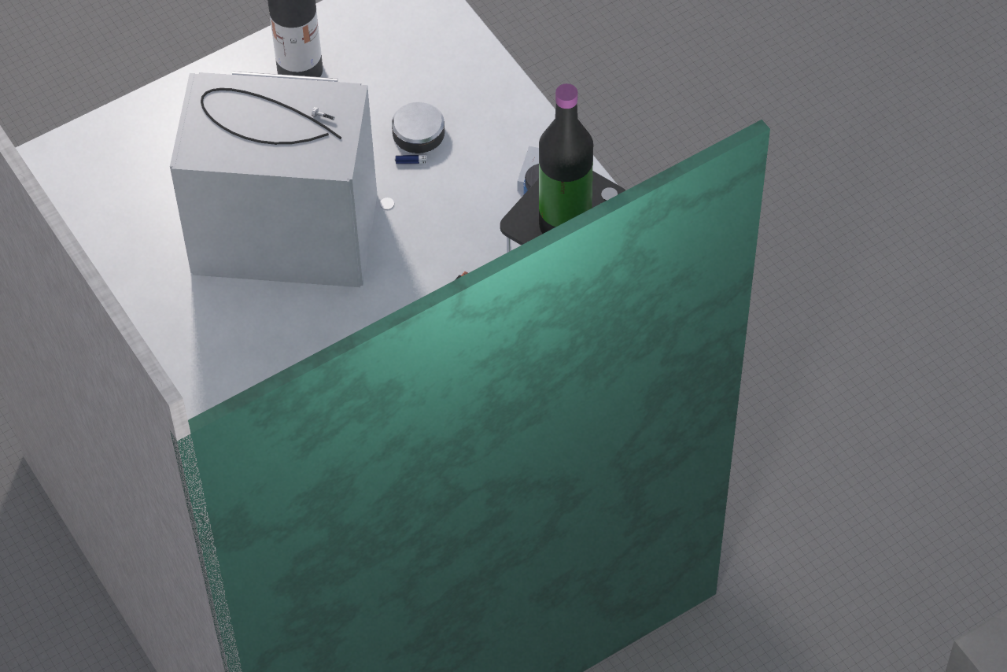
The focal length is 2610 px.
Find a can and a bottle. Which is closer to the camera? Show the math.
Can: pixel (418, 127), depth ≈ 420.0 cm
Bottle: pixel (565, 164), depth ≈ 360.3 cm
Comparison: 360.3 < 420.0
Closer: bottle
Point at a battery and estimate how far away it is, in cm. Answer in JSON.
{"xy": [410, 159], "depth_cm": 419.3}
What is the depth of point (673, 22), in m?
5.484
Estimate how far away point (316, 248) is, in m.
3.994
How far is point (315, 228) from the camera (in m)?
3.951
